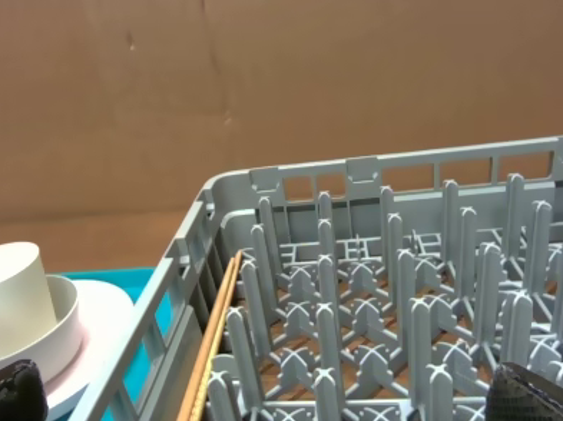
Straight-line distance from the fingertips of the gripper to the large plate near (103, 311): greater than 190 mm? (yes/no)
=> Yes.
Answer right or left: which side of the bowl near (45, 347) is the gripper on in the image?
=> right
